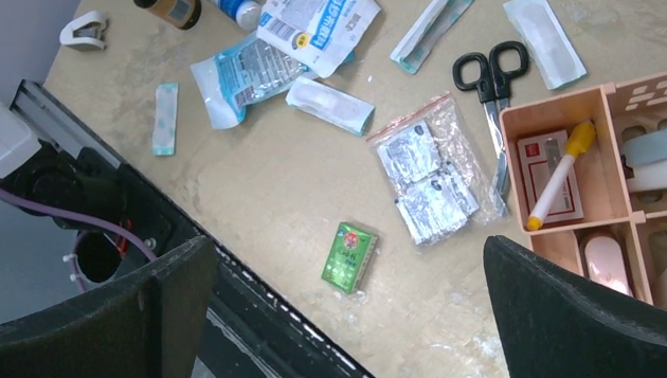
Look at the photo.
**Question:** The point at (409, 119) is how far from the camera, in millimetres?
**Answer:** About 421 mm.

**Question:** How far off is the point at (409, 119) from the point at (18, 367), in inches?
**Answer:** About 15.2 in.

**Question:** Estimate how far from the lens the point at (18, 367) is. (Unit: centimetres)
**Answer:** About 6.4 cm.

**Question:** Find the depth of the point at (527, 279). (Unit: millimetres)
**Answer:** About 111 mm.

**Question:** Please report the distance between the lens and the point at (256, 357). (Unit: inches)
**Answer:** About 18.4 in.

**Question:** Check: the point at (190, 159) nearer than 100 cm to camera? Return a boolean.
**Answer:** True

